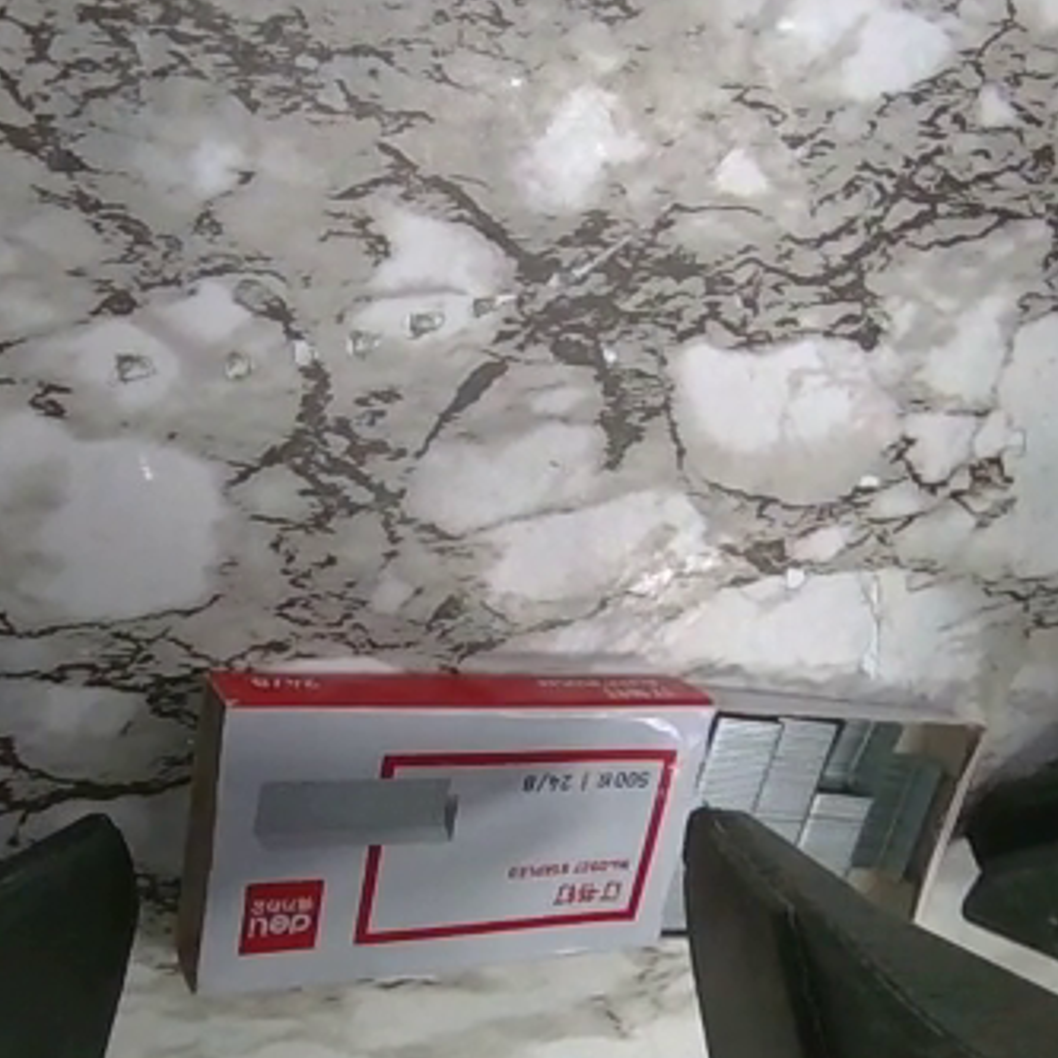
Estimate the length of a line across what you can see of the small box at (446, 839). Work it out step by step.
Real span ≈ 4.0 cm
Edges: (446, 675), (446, 970)
Span in pixels = 970 - 675 = 295 px
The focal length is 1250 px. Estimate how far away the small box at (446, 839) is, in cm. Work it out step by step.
Distance = focal length × real span / span in pixels = 1250 × 4.0 / 295 = 16.9 cm
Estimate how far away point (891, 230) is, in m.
0.17
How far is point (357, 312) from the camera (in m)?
0.14
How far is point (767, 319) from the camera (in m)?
0.16
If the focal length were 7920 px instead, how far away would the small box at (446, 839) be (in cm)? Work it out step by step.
Distance = focal length × real span / span in pixels = 7920 × 4.0 / 295 = 107.4 cm
